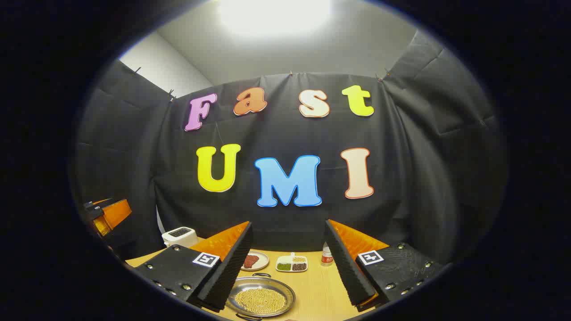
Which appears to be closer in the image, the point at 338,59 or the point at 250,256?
the point at 250,256

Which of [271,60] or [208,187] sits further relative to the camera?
[271,60]

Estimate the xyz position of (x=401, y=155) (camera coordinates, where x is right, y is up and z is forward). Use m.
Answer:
(0.658, 0.052, 0.622)

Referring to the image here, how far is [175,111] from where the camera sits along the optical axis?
33.84 inches

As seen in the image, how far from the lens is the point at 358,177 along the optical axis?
68.1 cm

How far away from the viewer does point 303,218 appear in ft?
2.309

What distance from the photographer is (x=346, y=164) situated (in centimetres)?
69.6

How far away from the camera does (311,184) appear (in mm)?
707

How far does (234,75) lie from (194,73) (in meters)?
0.795

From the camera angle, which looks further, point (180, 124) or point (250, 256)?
point (180, 124)

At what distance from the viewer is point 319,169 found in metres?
0.710

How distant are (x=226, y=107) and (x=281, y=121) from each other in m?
0.389

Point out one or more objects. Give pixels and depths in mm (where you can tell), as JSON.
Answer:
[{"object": "table", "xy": [317, 289]}, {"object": "small bottle", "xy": [327, 254], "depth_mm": 525}, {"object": "pot", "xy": [260, 300]}, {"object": "white toaster", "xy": [179, 235], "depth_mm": 500}]

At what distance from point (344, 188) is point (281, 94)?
27.72 inches

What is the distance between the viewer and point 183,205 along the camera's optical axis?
754mm

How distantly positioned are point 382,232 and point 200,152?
1.255 metres

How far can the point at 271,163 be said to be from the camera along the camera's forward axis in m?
0.738

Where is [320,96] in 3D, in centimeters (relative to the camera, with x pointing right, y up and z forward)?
(19.8, 44.4, 74.0)
